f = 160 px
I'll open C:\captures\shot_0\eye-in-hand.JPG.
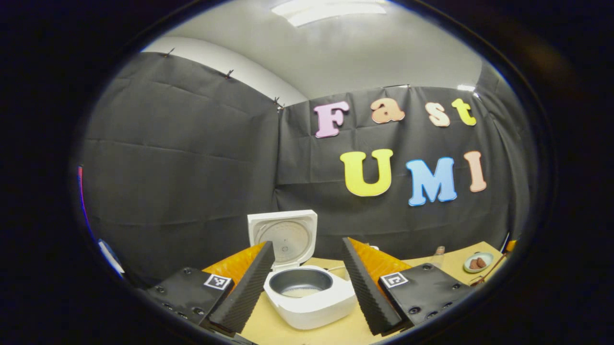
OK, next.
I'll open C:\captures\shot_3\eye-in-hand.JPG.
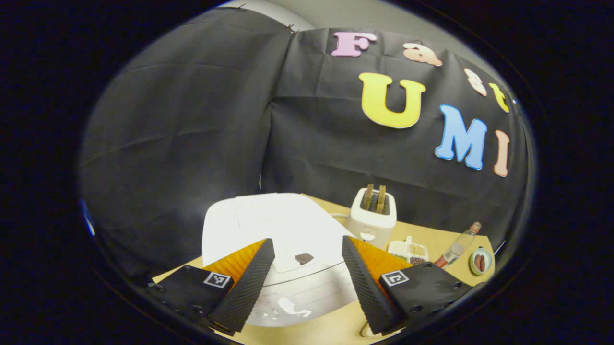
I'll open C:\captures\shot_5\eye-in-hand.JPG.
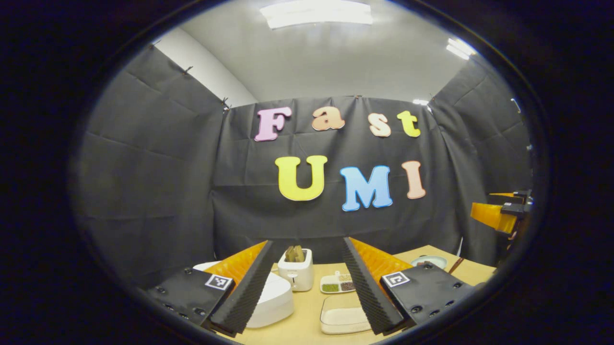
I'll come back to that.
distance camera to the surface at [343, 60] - 66 inches
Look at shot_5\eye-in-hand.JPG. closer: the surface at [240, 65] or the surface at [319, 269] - the surface at [319, 269]
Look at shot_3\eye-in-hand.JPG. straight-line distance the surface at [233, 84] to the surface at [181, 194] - 21 inches
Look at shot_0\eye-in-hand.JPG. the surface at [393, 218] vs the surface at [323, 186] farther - the surface at [323, 186]
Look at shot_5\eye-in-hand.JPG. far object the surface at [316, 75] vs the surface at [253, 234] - the surface at [316, 75]
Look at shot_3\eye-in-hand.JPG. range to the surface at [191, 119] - 15 inches
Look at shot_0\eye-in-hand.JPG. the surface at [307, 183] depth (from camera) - 42 inches
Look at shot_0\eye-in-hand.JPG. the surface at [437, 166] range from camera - 27 inches
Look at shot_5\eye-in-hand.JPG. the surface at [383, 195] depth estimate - 30 inches
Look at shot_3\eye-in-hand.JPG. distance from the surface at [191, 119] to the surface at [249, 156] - 14 inches
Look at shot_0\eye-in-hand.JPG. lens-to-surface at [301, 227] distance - 21 inches
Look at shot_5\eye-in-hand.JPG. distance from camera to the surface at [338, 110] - 36 inches
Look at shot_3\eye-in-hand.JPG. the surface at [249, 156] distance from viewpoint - 27 inches
